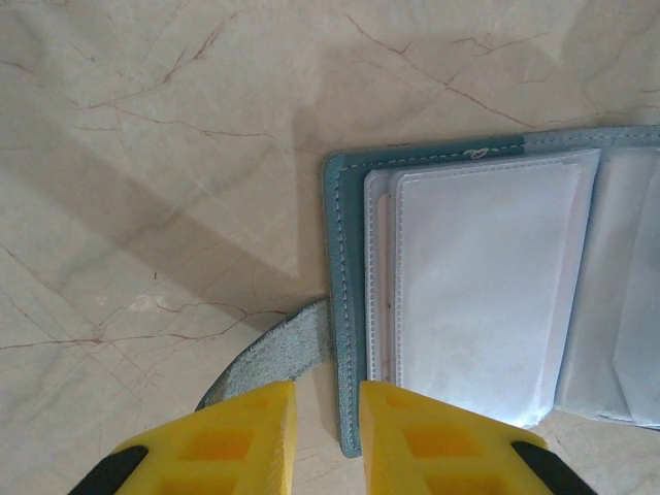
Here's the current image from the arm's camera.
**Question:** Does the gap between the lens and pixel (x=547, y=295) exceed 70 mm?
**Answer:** Yes.

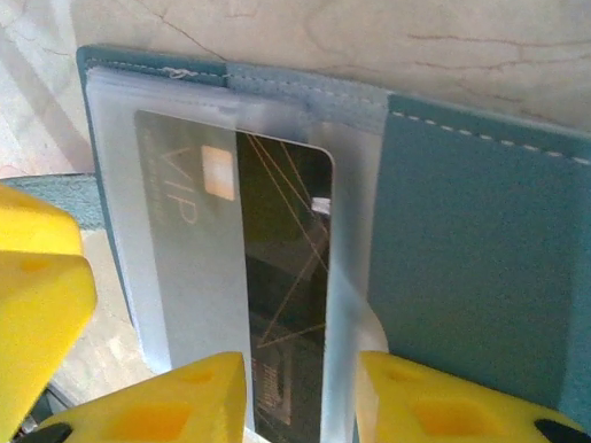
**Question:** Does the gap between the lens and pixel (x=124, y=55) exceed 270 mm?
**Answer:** No.

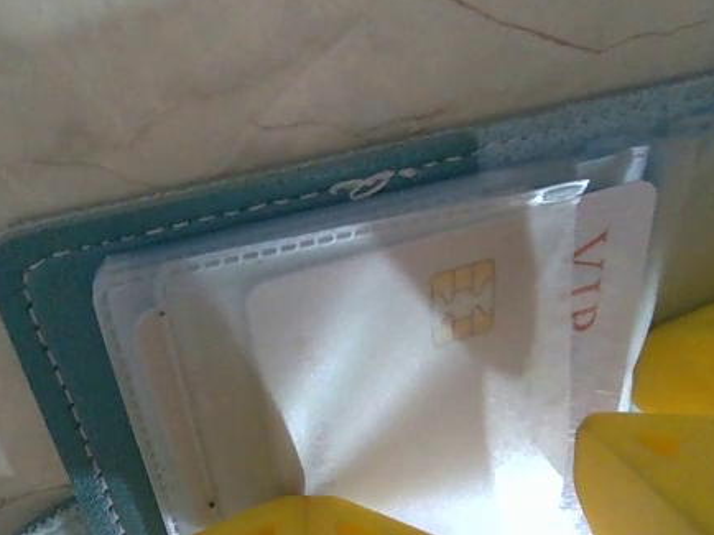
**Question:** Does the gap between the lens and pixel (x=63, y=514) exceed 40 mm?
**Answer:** Yes.

